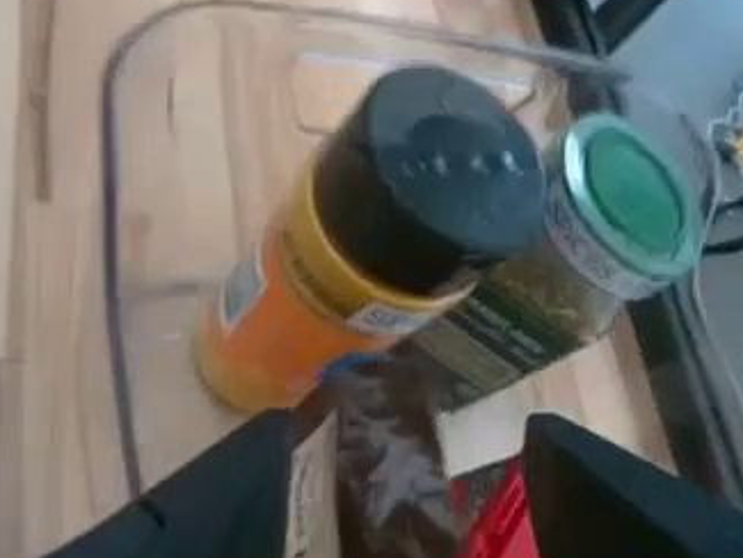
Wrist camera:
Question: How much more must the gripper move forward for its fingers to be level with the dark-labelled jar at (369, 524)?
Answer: 0.9 centimetres.

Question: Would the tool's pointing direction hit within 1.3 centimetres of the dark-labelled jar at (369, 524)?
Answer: No.

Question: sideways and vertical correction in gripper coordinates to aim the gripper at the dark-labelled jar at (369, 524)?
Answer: Left by 0.8 centimetres / down by 2.3 centimetres.

